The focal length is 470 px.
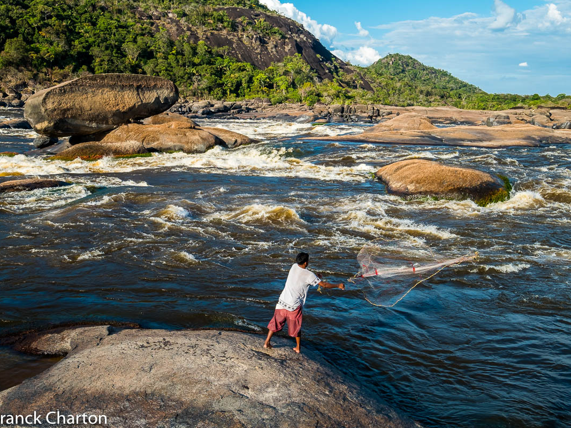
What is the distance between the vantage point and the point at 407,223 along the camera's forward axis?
11147mm

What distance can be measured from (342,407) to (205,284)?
4.00 meters

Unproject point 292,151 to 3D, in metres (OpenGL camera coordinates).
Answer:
(0.33, 2.95, -22.34)

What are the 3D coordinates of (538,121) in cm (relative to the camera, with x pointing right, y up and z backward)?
(2653, 968, -4899)

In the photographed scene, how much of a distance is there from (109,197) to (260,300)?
7545 millimetres

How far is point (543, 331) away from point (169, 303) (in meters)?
5.28

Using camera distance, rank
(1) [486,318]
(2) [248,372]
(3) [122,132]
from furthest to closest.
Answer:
(3) [122,132] → (1) [486,318] → (2) [248,372]

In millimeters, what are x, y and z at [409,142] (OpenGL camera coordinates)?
(6561, 3792, -24963)

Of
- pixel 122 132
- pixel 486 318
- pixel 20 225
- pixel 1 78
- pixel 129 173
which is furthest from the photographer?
pixel 1 78

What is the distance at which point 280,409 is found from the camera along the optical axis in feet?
13.0

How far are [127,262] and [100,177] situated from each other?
338 inches

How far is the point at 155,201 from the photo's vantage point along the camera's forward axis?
12953 mm

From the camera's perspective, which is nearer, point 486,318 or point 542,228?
point 486,318

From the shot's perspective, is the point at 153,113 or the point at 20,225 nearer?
the point at 20,225

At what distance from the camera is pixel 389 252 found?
27.3 ft

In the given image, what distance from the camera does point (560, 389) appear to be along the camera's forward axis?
16.8 ft

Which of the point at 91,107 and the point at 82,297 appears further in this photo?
the point at 91,107

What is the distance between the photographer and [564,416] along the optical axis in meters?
4.69

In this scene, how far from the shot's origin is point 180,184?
1546 cm

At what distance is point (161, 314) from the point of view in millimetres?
6565

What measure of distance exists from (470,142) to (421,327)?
20823 mm

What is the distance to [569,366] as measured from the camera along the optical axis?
5606mm

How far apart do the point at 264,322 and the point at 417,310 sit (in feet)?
7.74
